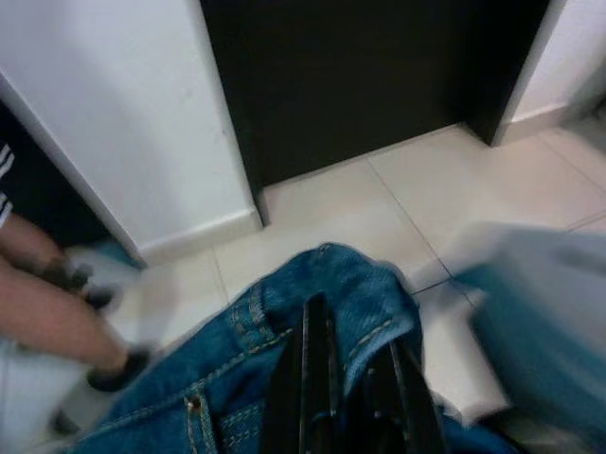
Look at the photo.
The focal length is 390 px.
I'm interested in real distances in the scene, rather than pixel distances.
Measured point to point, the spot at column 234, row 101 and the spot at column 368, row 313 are 31.5 inches apart.
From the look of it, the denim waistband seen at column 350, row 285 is 4.0 inches from the camera.
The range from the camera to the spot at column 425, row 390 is 3.0 inches.
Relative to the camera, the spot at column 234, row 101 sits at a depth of 32.1 inches.
